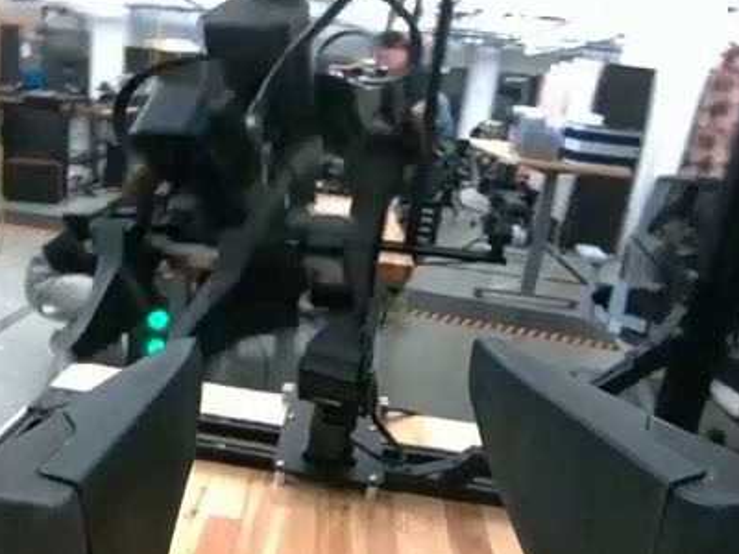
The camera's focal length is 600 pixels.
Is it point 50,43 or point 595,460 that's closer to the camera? point 595,460
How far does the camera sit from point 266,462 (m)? 0.702
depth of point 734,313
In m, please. 0.634
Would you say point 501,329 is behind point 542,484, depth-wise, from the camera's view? yes
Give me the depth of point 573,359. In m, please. 3.344
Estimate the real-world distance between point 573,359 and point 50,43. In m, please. 4.569
